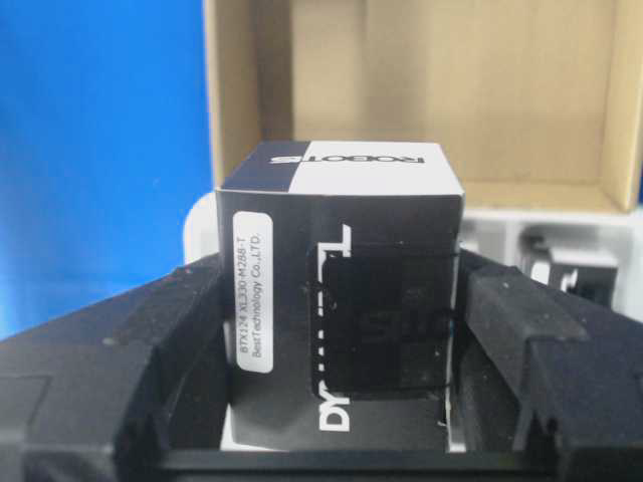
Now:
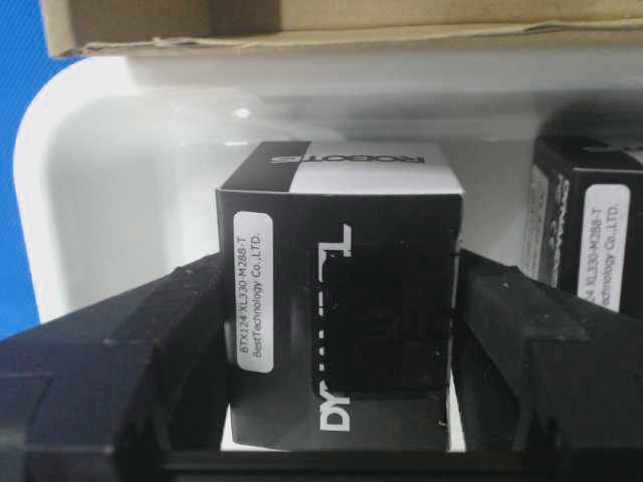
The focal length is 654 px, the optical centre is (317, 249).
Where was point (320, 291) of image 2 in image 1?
moved
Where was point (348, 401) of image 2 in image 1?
moved
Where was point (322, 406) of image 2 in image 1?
moved
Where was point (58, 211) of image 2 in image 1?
[199, 250]
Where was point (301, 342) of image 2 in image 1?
moved
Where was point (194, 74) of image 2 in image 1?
hidden
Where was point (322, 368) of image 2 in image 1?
moved
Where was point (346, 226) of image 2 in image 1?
moved
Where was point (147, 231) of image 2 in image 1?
hidden
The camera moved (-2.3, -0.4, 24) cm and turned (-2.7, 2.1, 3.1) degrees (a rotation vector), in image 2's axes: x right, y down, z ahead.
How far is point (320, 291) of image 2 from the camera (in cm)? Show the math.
In image 1: it moved, so can't triangulate
Estimated depth ≈ 13.0 cm
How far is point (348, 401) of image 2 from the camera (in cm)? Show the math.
In image 1: it moved, so can't triangulate
Estimated depth ≈ 13.6 cm
